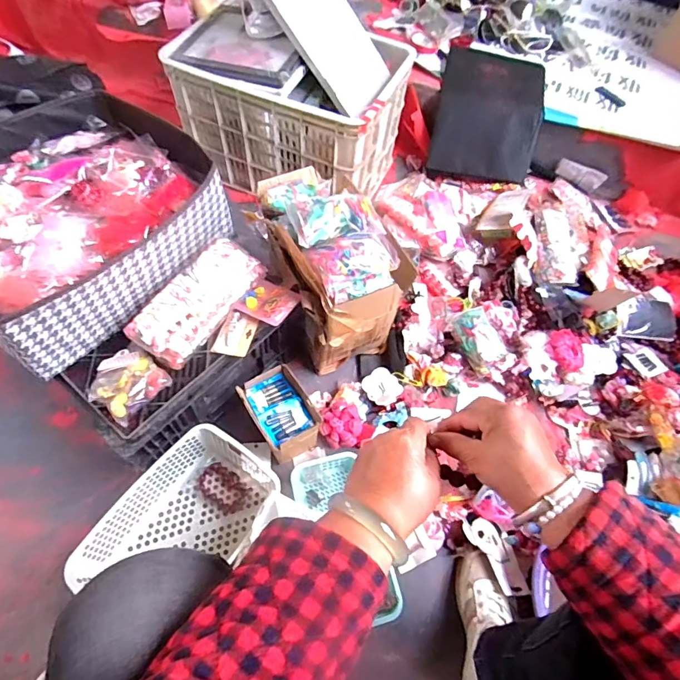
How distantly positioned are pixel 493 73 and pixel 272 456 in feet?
3.799

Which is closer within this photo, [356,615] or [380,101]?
[356,615]

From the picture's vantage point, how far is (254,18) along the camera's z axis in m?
1.005

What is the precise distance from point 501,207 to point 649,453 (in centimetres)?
63.4

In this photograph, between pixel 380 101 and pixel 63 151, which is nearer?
pixel 63 151

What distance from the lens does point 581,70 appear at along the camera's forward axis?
4.451 ft

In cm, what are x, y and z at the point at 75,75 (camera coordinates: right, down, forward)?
(-75.5, -75.5, 125.3)

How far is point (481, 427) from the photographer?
14.75 inches

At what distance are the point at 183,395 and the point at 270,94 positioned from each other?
0.662 meters

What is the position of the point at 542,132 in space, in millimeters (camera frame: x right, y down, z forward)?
(574, -588, 1246)

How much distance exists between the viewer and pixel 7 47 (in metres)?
1.384

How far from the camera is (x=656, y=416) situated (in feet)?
2.812

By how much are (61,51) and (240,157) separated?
88.3 cm

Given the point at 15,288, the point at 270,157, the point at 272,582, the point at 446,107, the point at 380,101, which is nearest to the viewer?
the point at 272,582

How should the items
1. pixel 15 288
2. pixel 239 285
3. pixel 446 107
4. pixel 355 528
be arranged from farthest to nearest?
pixel 446 107
pixel 239 285
pixel 15 288
pixel 355 528

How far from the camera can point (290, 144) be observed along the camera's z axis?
1021 mm

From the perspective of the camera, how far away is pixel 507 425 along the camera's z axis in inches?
13.75

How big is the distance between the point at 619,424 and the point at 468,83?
37.99 inches

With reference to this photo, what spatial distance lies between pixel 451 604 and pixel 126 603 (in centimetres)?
62.8

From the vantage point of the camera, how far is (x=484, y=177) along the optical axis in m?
1.235

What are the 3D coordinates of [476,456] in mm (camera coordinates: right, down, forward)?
(113, 97, 366)

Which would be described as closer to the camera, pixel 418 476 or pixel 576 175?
pixel 418 476

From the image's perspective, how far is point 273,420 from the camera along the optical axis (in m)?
0.756
